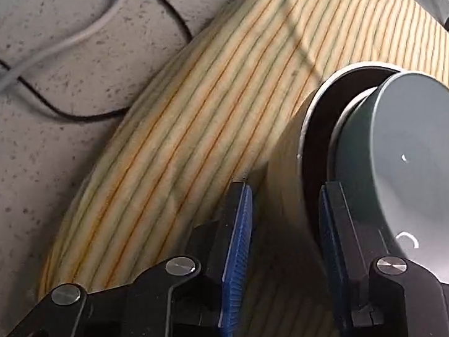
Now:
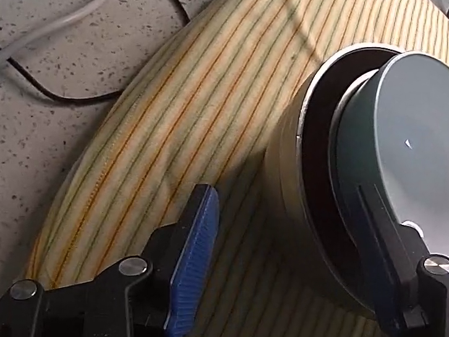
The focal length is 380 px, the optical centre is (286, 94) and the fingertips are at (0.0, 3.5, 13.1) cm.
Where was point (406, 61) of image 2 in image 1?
[402, 80]
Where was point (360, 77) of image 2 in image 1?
[359, 95]
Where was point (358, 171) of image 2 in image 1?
[355, 185]
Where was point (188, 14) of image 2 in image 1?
[191, 32]
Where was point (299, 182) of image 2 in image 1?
[299, 196]
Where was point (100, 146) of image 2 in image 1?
[110, 161]
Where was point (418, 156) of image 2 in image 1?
[413, 169]
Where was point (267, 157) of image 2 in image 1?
[269, 172]
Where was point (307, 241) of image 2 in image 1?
[306, 253]
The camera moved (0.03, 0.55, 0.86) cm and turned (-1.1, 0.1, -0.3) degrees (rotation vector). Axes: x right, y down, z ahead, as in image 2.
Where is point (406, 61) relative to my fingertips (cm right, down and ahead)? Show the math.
Match in image 1: (402, 80)
Lens distortion: too large to triangulate
Depth ≈ 17.1 cm
Right of the camera ≈ 5.6 cm
Down from the camera ≈ -1.6 cm
From the fingertips = (right, down, depth) - fingertips = (5.6, -1.6, 17.1) - (0.0, 3.5, 13.1) = (5.6, -5.1, 4.0) cm
Between the fingers? no
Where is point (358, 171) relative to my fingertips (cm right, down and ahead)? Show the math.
Match in image 1: (355, 185)
Lens distortion: small
Corrected for the turn = (355, 185) rotated by (1.1, -0.1, 0.3) degrees = (354, 178)
Parallax in y = 178 - 171 = 7 px, too small to triangulate
Depth ≈ 13.9 cm
Right of the camera = (x - centre x) * depth / focal length = (358 - 286) * 13.9 / 380 = 2.6 cm
Down from the camera = (y - centre y) * depth / focal length = (171 - 94) * 13.9 / 380 = 2.8 cm
From the fingertips = (right, down, depth) - fingertips = (2.6, 2.8, 13.9) - (0.0, 3.5, 13.1) = (2.6, -0.7, 0.8) cm
Between the fingers? maybe
